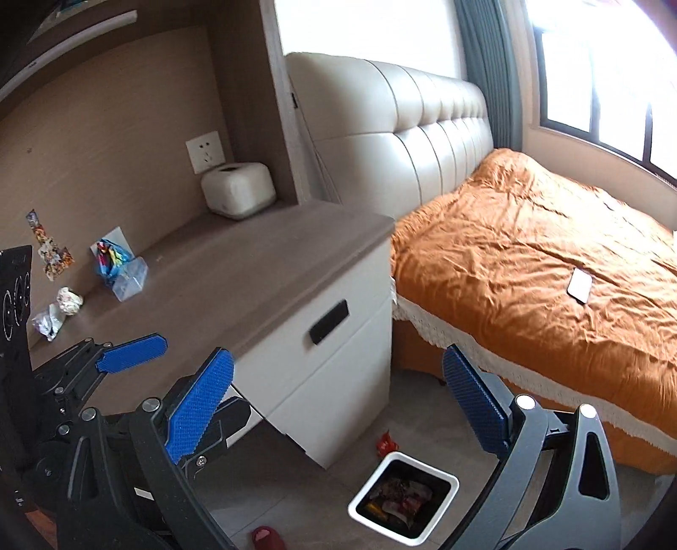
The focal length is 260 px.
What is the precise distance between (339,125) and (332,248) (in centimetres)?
42.9

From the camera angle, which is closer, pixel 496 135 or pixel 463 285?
pixel 463 285

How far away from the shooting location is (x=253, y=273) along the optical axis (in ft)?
1.094

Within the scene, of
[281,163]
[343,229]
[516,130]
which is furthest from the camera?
[516,130]

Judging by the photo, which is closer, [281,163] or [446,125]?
[281,163]

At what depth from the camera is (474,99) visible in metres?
1.190

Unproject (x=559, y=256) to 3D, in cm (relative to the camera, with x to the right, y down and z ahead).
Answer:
(77.4, -7.7, 65.7)

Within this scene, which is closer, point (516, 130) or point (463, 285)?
point (463, 285)

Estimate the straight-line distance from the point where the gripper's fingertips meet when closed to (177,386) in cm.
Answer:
8.0

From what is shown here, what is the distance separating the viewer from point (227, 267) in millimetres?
356

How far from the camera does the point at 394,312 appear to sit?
0.726 metres

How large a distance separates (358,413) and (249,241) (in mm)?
539

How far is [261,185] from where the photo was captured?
1.571 ft

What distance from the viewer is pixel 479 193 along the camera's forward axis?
1065 millimetres

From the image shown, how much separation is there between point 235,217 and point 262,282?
0.232 metres

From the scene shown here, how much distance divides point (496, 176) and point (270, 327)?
142.3cm

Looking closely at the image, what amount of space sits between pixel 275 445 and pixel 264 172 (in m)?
0.928

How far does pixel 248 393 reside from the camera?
299 millimetres

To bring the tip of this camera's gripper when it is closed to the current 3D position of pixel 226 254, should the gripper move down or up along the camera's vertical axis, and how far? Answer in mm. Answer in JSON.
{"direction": "up", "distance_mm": 75}

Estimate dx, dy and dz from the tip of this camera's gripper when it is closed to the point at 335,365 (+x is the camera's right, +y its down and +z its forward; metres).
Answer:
(-0.004, 0.117, 0.314)

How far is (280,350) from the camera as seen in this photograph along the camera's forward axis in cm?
31.9

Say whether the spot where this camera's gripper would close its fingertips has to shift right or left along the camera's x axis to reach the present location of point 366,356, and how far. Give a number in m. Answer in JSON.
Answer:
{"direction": "right", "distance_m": 0.061}

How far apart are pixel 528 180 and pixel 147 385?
5.451 ft

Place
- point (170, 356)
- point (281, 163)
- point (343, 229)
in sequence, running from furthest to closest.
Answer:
point (281, 163)
point (343, 229)
point (170, 356)

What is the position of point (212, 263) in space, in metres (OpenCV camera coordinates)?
(-0.195, -0.024, 0.374)

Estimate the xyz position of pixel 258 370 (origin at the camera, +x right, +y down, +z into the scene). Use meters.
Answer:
(-0.098, 0.114, 0.299)

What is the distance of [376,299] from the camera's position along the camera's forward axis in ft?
1.523
